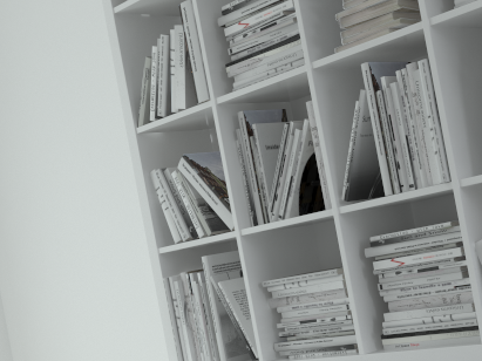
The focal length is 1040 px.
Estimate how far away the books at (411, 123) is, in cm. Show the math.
Endpoints: (400, 70), (422, 187)
Physical span ≈ 29.3 cm
Span in pixels = √((422 − 400)² + (187 − 70)²) = 119 px
Distance = focal length × physical span / span in pixels = 1040 × 29.3 / 119 = 256.1 cm
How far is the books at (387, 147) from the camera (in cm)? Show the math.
Endpoints: (379, 89), (394, 193)
Physical span ≈ 26.3 cm
Span in pixels = √((394 − 379)² + (193 − 89)²) = 105 px
Distance = focal length × physical span / span in pixels = 1040 × 26.3 / 105 = 260.5 cm
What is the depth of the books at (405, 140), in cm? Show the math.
Endpoints: (396, 78), (412, 189)
Physical span ≈ 27.6 cm
Span in pixels = √((412 − 396)² + (189 − 78)²) = 112 px
Distance = focal length × physical span / span in pixels = 1040 × 27.6 / 112 = 256.3 cm
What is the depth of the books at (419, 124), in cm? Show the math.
Endpoints: (412, 63), (432, 185)
Physical span ≈ 30.1 cm
Span in pixels = √((432 − 412)² + (185 − 63)²) = 124 px
Distance = focal length × physical span / span in pixels = 1040 × 30.1 / 124 = 252.5 cm
